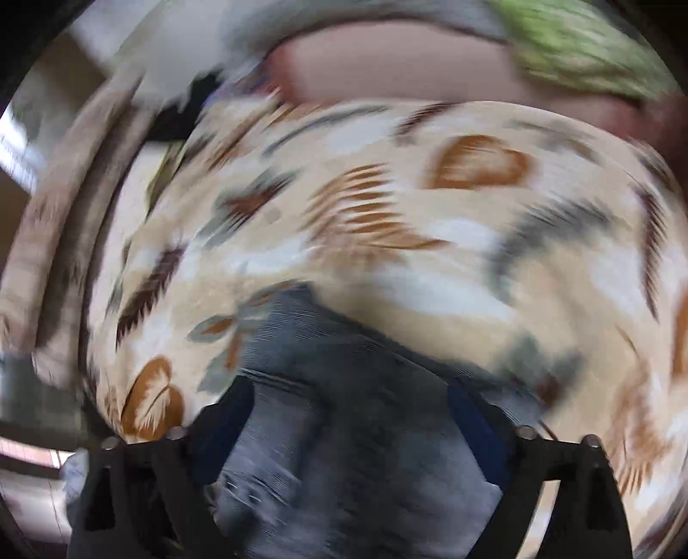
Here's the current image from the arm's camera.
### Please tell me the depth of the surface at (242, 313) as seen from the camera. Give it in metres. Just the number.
0.255

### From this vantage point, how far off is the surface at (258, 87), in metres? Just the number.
0.432

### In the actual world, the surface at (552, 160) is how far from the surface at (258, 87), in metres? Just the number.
0.600

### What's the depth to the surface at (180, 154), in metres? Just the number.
0.444

